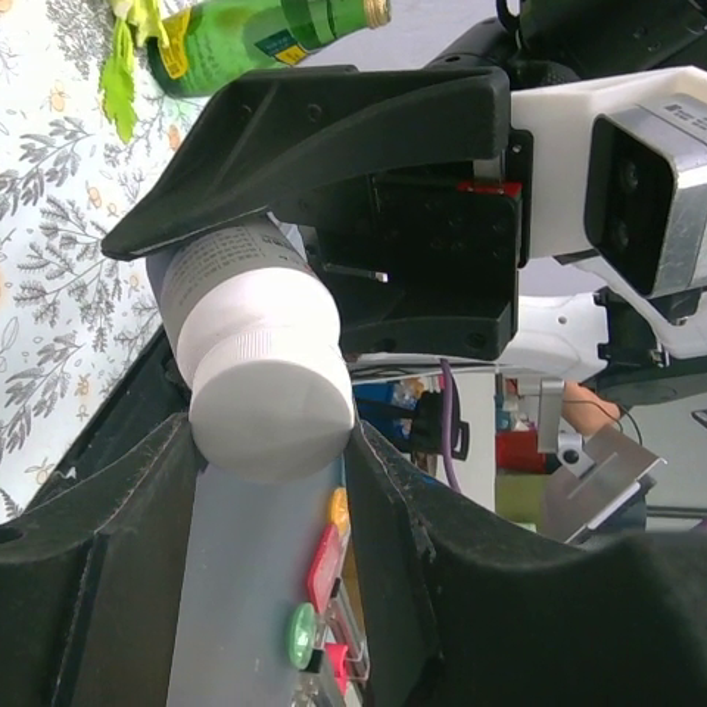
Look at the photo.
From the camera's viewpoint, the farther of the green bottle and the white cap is the green bottle.
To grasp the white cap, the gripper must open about 3.7 cm.
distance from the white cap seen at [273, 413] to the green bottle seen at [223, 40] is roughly 39.7 cm
